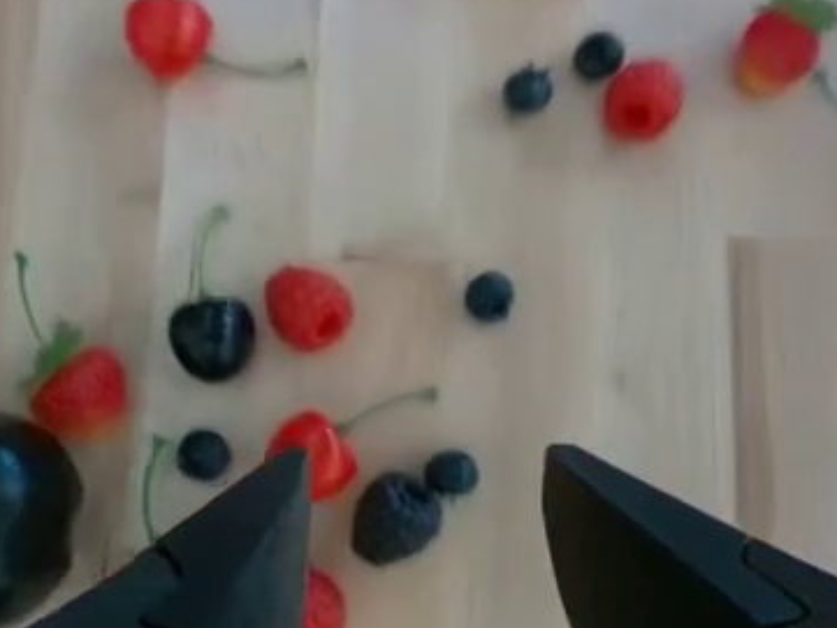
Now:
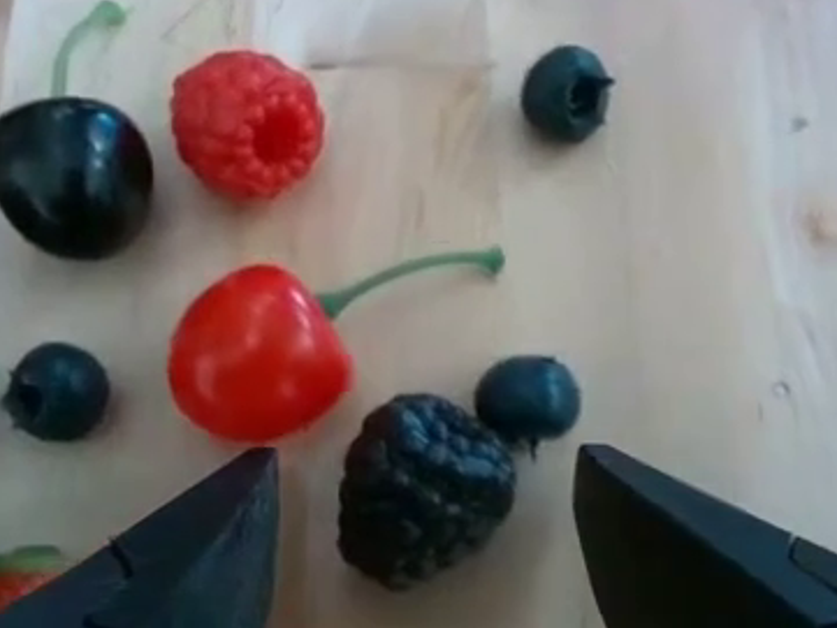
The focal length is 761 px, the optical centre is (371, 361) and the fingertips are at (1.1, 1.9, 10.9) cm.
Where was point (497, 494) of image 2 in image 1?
[432, 529]
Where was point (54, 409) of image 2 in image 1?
[205, 467]
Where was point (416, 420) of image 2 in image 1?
[394, 492]
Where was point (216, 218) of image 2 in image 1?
[287, 356]
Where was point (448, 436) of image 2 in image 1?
[410, 501]
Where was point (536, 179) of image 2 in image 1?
[470, 339]
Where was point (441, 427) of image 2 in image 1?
[407, 495]
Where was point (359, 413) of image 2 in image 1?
[363, 483]
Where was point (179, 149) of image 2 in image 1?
[270, 320]
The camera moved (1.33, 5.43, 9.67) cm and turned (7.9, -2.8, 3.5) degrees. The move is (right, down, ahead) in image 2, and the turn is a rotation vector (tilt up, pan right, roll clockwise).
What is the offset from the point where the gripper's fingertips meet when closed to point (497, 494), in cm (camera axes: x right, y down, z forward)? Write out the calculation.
Same point in image 1: (432, 529)
Lens distortion: small
Corrected for the turn = (432, 529) rotated by (-7.9, 2.8, -3.5) degrees = (487, 639)
Disparity in y = 639 - 494 = 145 px
Pixels from centre = 639 - 361 = 278 px
Depth = (focal length * move down - pixels from centre * move ahead) / disparity = (761 * 5.43 - 278 * 9.67) / 145 = (4132.23 - 2688.26) / 145 = 1443.97 / 145 = 10.0 cm
Right of the camera = (x - centre x) * depth / focal length = (497 - 371) * 10.0 / 761 = 1.7 cm
Down from the camera = (y - centre y) * depth / focal length = (494 - 361) * 10.0 / 761 = 1.7 cm
Offset = (right, down, depth) - fingertips = (1.7, 1.7, 10.0) - (1.1, 1.9, 10.9) = (0.6, -0.2, -0.9) cm
Between the fingers? yes
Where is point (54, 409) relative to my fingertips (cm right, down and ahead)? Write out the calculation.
Same point in image 1: (205, 467)
Lens distortion: small
Corrected for the turn = (205, 467) rotated by (-7.9, 2.8, -3.5) degrees = (249, 584)
Disparity in x = 249 - 54 = 195 px
Pixels from centre = 249 - 371 = -122 px
Depth = (focal length * move right - pixels from centre * move ahead) / disparity = (761 * 1.33 - (-122) * 9.67) / 195 = (1012.13 - (-1179.74)) / 195 = 2191.87 / 195 = 11.2 cm
Right of the camera = (x - centre x) * depth / focal length = (54 - 371) * 11.2 / 761 = -4.7 cm
Down from the camera = (y - centre y) * depth / focal length = (409 - 361) * 11.2 / 761 = 0.7 cm
Offset = (right, down, depth) - fingertips = (-4.7, 0.7, 11.2) - (1.1, 1.9, 10.9) = (-5.8, -1.2, 0.3) cm
Between the fingers? no
